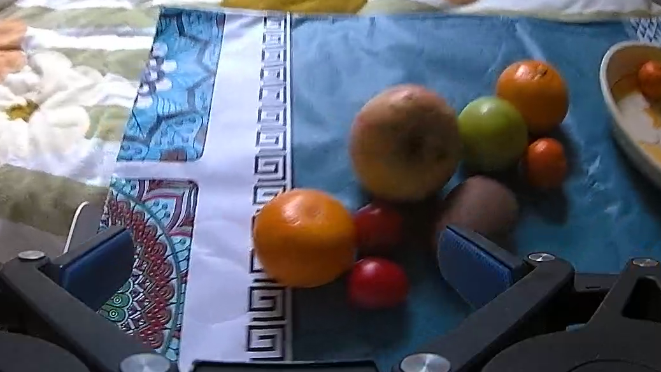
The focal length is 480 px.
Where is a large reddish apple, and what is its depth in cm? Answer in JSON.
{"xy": [405, 143], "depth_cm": 27.2}
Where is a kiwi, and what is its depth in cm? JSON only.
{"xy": [479, 206], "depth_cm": 26.2}
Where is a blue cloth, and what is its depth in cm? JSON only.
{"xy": [421, 57], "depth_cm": 41.4}
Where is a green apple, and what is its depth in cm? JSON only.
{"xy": [493, 125], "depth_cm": 29.7}
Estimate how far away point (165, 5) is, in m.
0.85
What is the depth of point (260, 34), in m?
0.44
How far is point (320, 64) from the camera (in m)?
0.41
